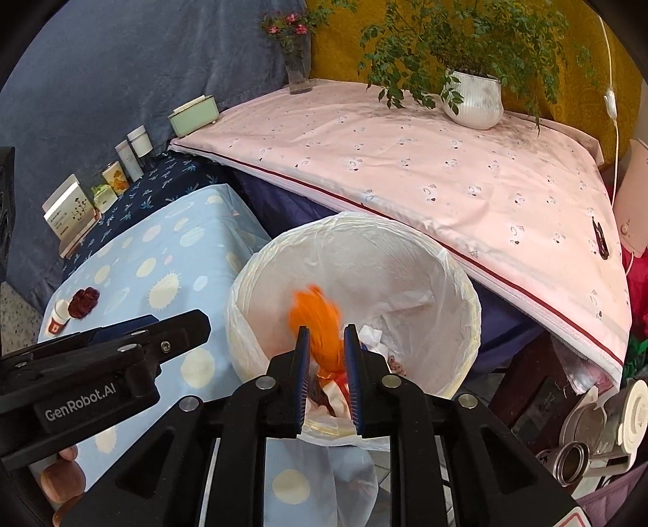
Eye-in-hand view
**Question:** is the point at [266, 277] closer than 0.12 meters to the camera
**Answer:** no

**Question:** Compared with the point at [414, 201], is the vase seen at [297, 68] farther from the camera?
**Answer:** yes

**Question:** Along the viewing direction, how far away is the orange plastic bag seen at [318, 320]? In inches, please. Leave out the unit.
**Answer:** 9.9

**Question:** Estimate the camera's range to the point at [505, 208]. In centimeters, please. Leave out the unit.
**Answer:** 26.4

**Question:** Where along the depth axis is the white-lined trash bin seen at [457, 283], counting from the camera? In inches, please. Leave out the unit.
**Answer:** 9.2

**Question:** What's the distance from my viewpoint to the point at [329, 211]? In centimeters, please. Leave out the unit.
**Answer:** 36.7

